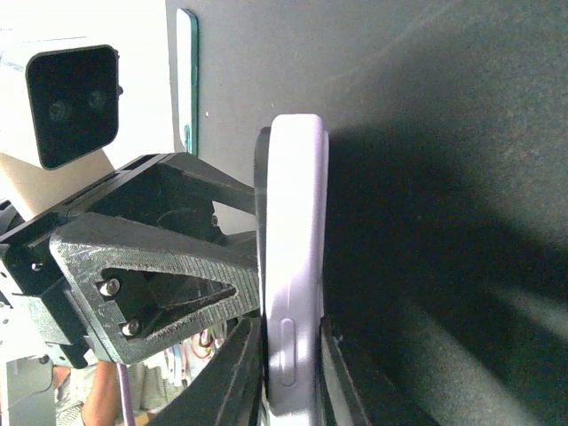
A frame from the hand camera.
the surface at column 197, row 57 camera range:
33.4 centimetres.
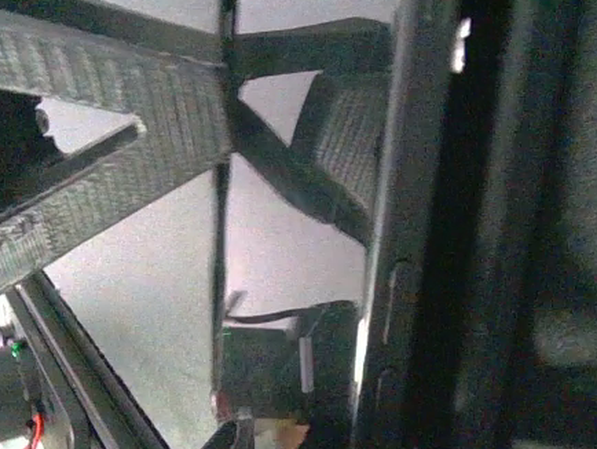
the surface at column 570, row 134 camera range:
7.3 centimetres.
